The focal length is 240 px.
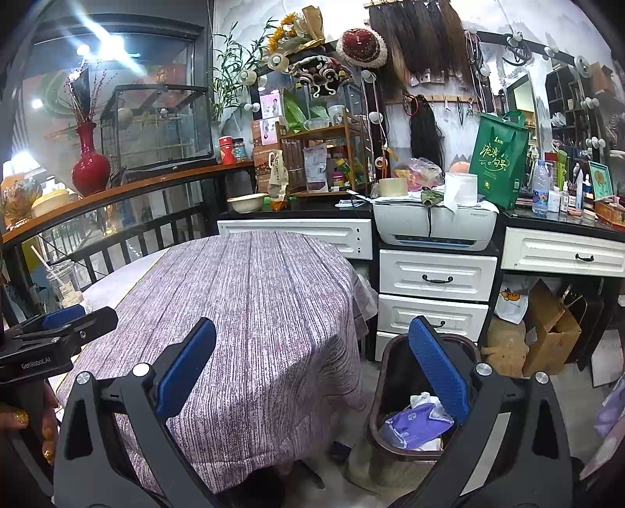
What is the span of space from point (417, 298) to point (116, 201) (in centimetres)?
131.6

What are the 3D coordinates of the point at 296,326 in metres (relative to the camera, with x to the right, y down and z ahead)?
(-0.023, 0.100, 0.315)

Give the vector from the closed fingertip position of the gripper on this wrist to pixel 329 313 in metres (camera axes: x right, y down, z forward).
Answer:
(0.021, 0.049, 0.206)

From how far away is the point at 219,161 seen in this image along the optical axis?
1.239 meters

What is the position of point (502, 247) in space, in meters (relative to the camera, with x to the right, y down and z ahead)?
(0.624, -0.018, 0.615)

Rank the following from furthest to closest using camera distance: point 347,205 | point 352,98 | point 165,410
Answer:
point 352,98, point 347,205, point 165,410

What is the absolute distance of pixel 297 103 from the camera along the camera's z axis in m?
1.014

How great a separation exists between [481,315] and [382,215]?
522mm

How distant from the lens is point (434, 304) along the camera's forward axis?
0.777 m

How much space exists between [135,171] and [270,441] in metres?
1.088

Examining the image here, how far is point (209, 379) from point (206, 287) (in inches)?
10.27

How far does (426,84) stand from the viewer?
0.828 metres

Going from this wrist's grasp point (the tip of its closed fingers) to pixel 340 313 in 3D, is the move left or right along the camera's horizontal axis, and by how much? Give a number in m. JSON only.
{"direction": "right", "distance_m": 0.036}

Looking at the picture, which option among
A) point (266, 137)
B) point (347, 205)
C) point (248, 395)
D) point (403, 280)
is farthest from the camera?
point (266, 137)

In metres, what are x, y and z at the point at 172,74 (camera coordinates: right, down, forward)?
(-1.188, -1.501, 1.326)

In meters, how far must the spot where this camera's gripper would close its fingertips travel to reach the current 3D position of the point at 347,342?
0.233

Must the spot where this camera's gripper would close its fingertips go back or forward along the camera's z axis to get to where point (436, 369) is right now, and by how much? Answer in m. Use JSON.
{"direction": "back", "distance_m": 0.053}

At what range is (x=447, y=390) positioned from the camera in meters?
0.065

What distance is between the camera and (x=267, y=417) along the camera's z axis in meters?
0.214

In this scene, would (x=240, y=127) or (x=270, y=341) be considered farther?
(x=240, y=127)

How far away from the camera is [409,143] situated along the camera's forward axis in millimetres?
979

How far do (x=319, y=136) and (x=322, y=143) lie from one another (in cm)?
4.4

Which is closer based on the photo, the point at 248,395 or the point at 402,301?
the point at 248,395

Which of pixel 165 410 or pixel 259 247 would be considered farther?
pixel 259 247

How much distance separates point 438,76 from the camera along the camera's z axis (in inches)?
30.20

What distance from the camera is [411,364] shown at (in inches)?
19.66

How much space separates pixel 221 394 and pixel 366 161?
3.538ft
